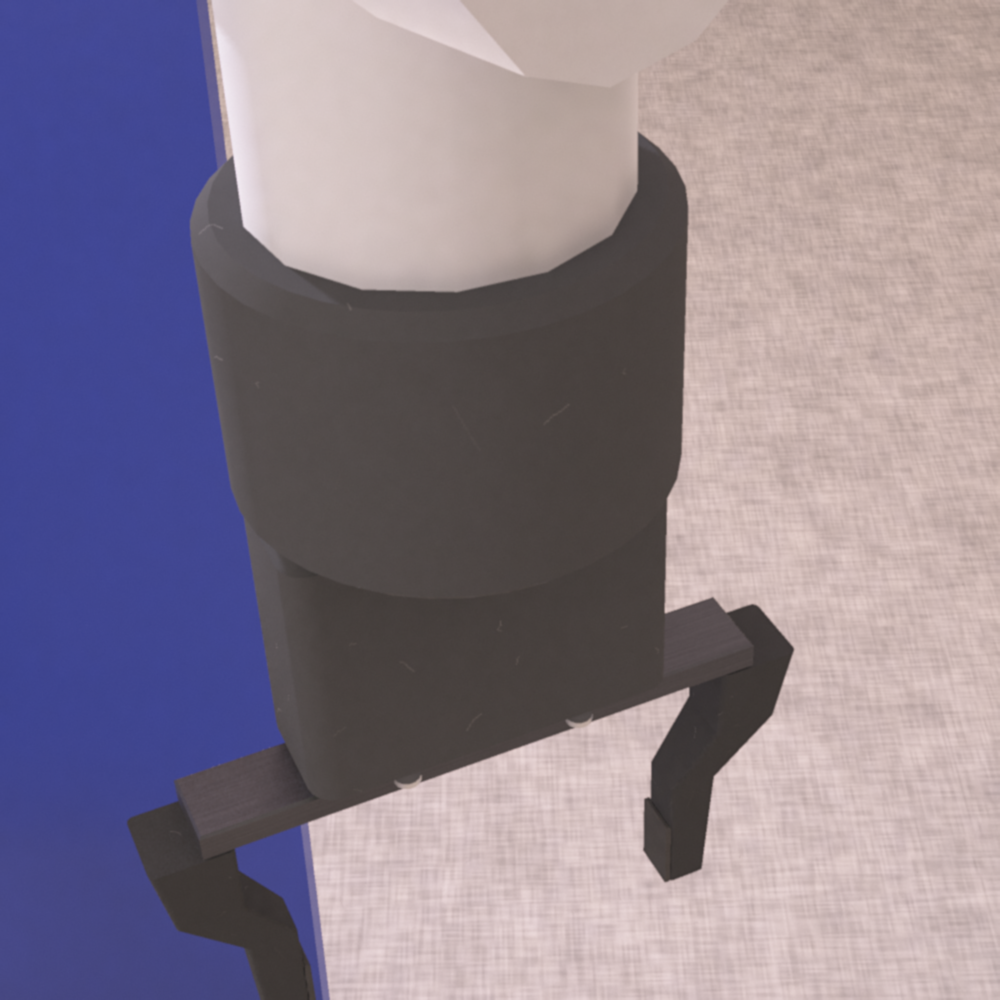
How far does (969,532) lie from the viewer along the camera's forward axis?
2261mm

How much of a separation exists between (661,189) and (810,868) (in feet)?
5.462

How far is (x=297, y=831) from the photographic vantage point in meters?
0.781

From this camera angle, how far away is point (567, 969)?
177.4 centimetres

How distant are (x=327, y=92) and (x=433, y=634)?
0.343 ft

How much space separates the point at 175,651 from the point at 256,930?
1.236ft

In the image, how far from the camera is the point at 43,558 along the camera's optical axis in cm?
68.6

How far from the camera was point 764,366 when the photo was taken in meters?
2.540

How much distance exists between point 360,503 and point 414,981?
1.563m

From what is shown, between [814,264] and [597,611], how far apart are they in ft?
8.134

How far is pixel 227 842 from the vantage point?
1.077ft

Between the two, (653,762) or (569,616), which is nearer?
(569,616)

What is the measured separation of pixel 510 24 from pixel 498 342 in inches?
2.04

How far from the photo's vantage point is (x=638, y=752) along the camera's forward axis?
78.35 inches

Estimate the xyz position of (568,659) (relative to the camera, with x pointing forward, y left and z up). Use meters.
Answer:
(0.330, -0.012, -0.028)

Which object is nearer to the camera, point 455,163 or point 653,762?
point 455,163

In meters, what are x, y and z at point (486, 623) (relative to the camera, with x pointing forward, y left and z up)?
(0.317, 0.002, -0.021)

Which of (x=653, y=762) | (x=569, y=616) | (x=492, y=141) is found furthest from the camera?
(x=653, y=762)

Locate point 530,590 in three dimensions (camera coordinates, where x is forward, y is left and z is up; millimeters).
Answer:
(317, -5, -15)

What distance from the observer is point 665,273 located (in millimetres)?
268

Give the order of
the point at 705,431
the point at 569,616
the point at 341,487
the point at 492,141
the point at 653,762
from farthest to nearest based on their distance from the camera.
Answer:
1. the point at 705,431
2. the point at 653,762
3. the point at 569,616
4. the point at 341,487
5. the point at 492,141

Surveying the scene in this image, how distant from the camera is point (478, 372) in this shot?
0.255 m

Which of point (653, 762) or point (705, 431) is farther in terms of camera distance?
point (705, 431)
